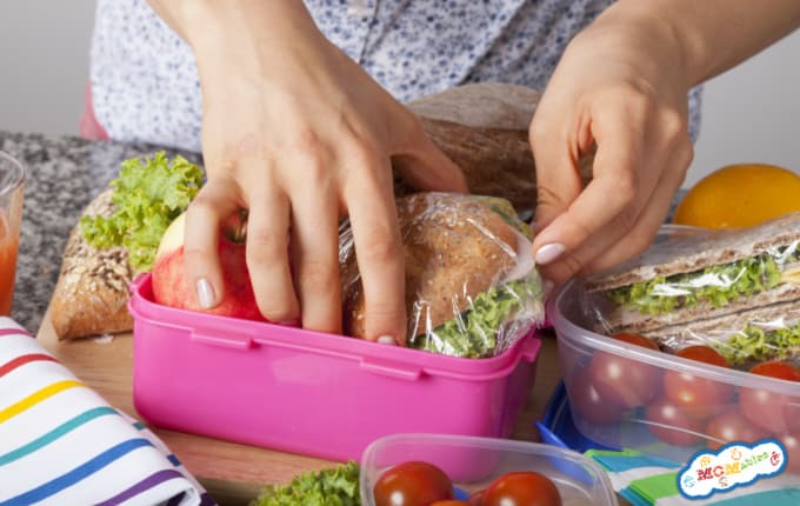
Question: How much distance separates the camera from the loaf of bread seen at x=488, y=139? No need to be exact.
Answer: Close to 97 cm.

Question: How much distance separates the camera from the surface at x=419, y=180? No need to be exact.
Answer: Close to 85 cm.

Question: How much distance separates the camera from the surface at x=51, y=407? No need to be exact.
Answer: Close to 77 cm.

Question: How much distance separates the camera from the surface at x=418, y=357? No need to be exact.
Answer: Close to 76 cm.

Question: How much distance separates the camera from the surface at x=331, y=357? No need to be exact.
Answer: Close to 77 cm.

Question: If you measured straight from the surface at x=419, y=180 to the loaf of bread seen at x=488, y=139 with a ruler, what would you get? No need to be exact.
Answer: I get 13 cm.

